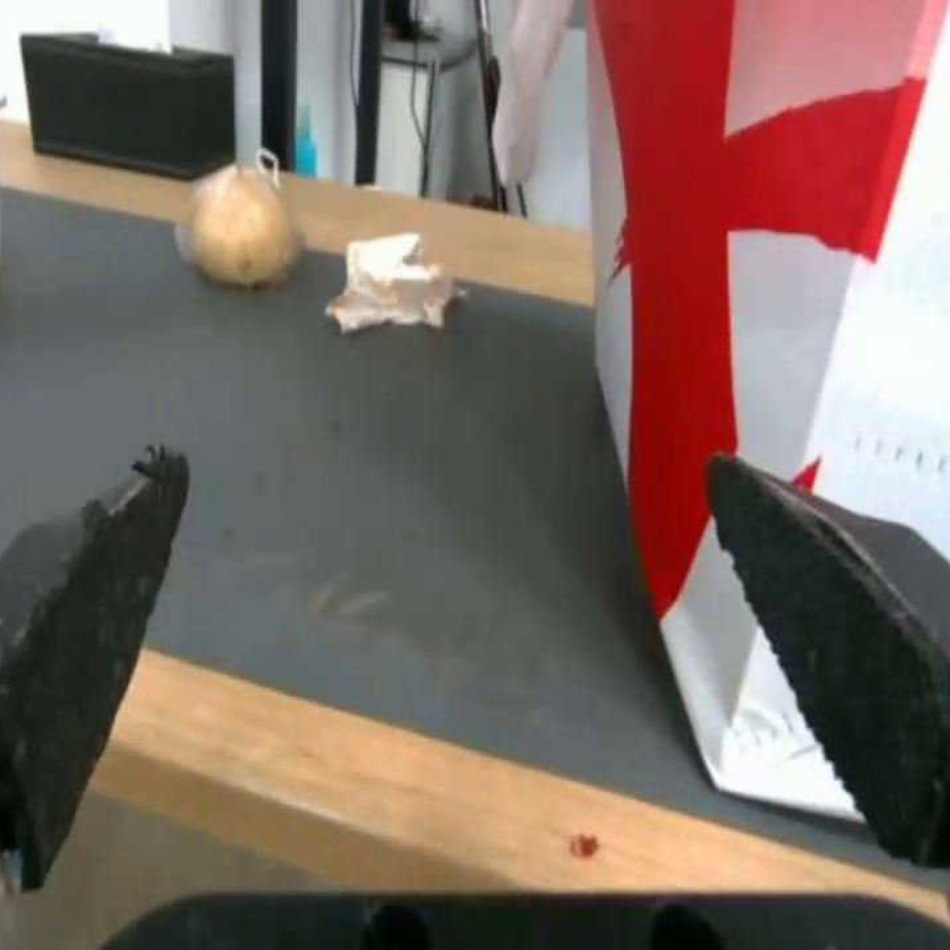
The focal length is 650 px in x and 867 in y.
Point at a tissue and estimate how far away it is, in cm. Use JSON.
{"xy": [393, 284], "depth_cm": 47.2}
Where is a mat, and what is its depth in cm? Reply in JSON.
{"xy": [296, 397], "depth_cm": 38.3}
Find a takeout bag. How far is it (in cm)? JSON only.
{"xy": [825, 264], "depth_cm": 15.8}
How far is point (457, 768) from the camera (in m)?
0.215
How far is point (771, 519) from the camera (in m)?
0.106
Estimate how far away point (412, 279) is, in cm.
47.6
